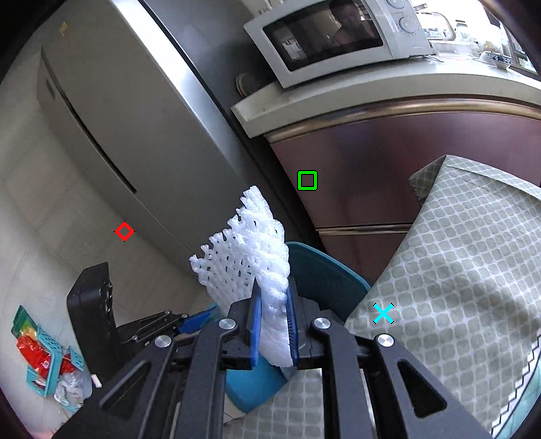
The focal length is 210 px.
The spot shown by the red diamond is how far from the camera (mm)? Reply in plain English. 1048 mm.
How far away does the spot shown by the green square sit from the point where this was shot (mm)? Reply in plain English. Roughly 514 mm from the viewpoint.
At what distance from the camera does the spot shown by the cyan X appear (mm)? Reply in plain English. I'd estimate 129 mm.
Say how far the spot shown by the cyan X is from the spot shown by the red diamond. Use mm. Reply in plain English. They're about 1353 mm apart.
